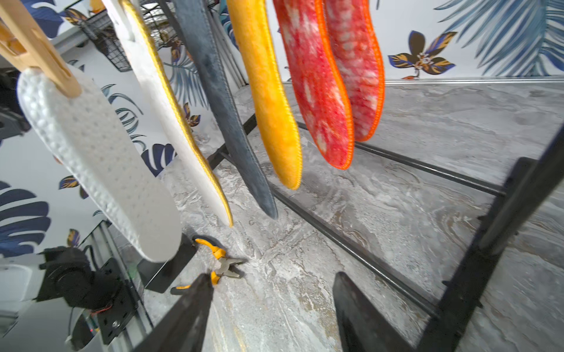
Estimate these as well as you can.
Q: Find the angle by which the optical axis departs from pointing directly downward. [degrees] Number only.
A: 44
